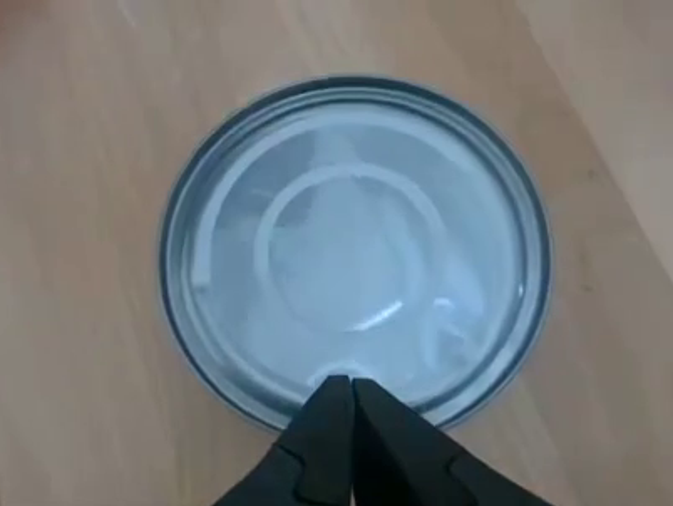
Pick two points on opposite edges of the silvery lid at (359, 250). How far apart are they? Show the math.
True size ~ 8.1 cm
Endpoints: (161, 253), (548, 249)
Size in the image = sqrt((548 - 161)**2 + (253 - 249)**2) = 387 px
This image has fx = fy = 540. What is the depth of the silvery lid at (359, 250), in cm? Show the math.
Distance = focal length * true size / size in the image = 540 * 8.1 / 387 = 11.3 cm
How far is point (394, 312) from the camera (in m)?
0.11
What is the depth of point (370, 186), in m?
0.12
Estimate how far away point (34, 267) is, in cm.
15.1
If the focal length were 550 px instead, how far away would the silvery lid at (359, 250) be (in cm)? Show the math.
Distance = focal length * true size / size in the image = 550 * 8.1 / 387 = 11.5 cm
